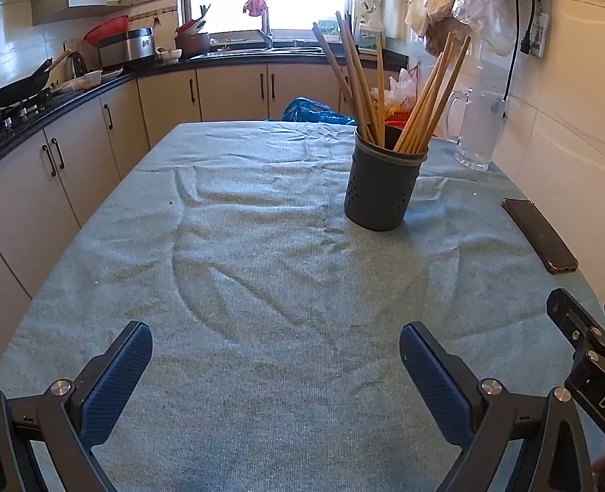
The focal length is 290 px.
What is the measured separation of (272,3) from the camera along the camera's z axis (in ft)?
4.73

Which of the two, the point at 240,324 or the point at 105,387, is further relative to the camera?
the point at 240,324

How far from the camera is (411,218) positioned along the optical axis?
0.35 m

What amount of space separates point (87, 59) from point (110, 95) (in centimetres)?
64.5

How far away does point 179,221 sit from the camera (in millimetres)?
318

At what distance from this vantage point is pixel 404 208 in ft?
1.03

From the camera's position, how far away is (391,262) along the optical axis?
11.48 inches

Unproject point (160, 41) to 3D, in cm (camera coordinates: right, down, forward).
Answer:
(-93.1, -139.7, 145.6)

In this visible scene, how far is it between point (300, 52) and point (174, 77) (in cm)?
66.3

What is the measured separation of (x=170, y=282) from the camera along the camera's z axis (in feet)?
0.82

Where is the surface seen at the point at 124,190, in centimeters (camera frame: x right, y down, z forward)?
(-25.8, -8.0, 36.5)

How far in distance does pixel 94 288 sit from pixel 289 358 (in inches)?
7.80

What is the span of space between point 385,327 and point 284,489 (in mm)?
150

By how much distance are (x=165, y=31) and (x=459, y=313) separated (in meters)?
2.18

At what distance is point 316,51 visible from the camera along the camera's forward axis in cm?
127.3

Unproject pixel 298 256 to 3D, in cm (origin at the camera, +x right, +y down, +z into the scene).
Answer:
(-0.4, 1.0, 29.0)

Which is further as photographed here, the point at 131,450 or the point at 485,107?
the point at 485,107

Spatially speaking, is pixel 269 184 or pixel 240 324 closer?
pixel 240 324

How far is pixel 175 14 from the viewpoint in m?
1.36

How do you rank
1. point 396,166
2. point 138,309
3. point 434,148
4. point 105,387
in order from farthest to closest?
point 434,148 > point 396,166 > point 138,309 > point 105,387

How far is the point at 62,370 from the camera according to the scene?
163 millimetres

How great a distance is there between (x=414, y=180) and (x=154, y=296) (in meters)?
0.28

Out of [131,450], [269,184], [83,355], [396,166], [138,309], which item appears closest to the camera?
[131,450]
